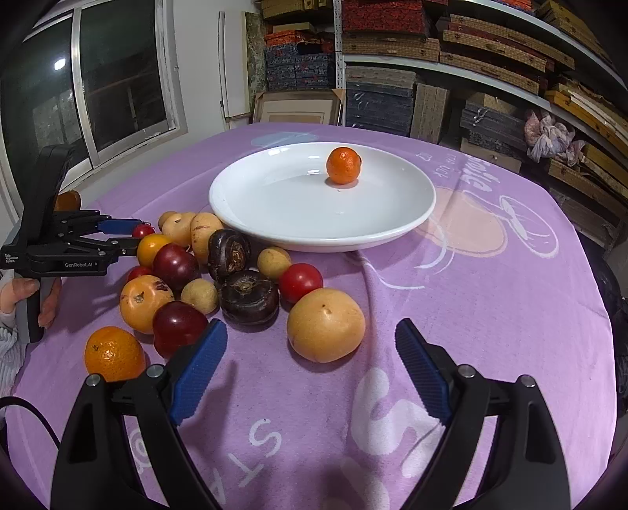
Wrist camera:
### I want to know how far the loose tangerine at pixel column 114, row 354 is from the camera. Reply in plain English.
Looks like 4.1 in.

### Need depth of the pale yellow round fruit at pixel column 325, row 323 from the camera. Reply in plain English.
The pale yellow round fruit at pixel column 325, row 323 sits about 5.0 in away.

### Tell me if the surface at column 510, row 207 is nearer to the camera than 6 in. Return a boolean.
False

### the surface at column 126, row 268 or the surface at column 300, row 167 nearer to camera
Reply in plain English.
The surface at column 126, row 268 is closest.

